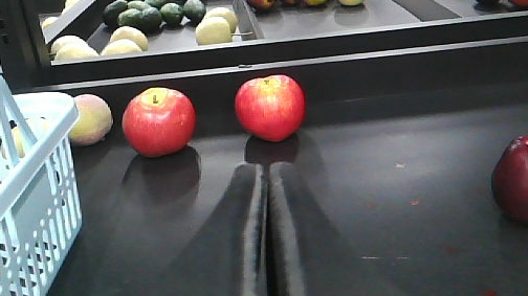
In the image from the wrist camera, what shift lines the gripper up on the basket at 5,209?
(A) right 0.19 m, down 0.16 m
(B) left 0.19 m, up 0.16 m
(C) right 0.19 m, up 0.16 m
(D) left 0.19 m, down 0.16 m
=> D
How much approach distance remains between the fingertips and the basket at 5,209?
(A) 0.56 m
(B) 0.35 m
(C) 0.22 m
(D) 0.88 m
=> C
